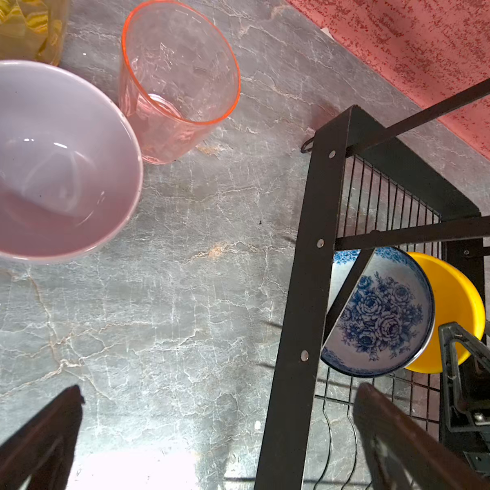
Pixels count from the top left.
Query: Of two statements, 'the blue-white bowl located at (382, 330) is left of the centre' and 'the blue-white bowl located at (382, 330) is right of the centre', which is false, the first or the second?
Result: The first
Query: Suppose you trimmed away the left half of the picture. Would most of the pale pink bowl located at (26, 157) remain?
Result: No
